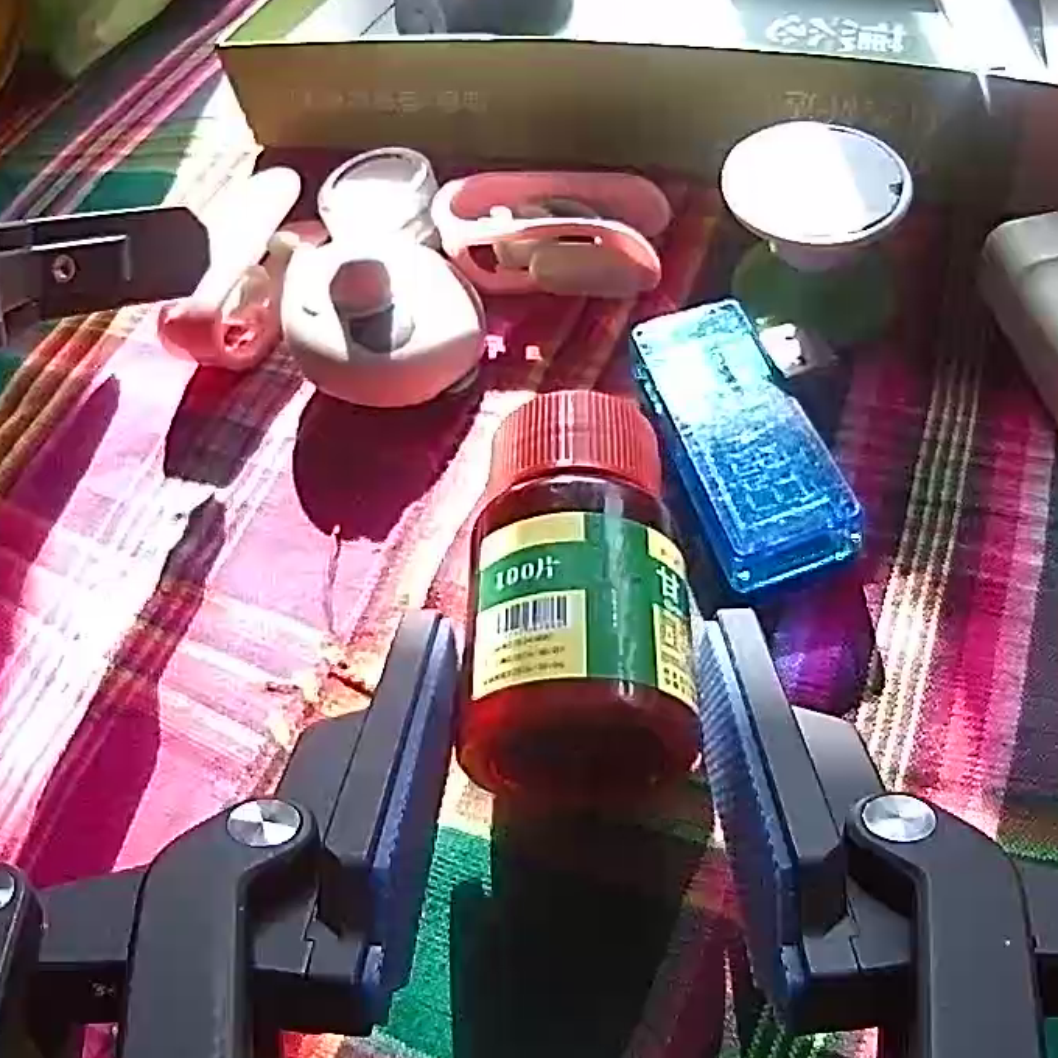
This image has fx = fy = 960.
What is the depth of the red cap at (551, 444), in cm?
14.2
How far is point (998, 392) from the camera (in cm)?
16.4
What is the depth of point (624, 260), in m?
0.186
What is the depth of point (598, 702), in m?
0.105
